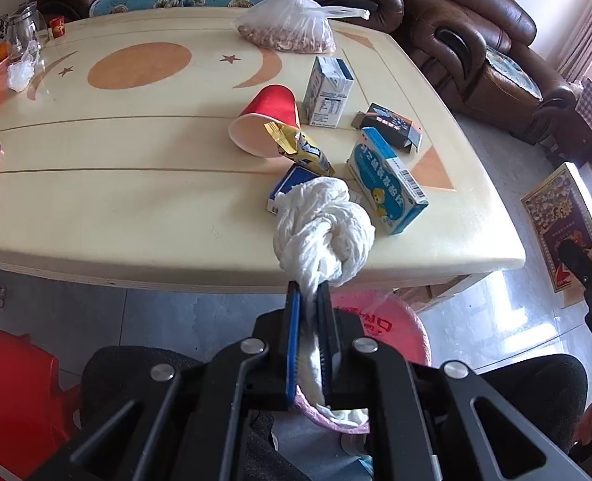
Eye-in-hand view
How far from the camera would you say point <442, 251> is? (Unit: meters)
It's 0.322 meters away.
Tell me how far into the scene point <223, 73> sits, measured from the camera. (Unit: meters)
About 0.421 meters from the camera.
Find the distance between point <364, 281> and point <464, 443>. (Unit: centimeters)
26.9 centimeters or so.
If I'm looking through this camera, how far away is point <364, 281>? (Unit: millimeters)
Its depth is about 307 millimeters.
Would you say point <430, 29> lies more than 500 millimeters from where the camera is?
yes
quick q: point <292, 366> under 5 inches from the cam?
yes
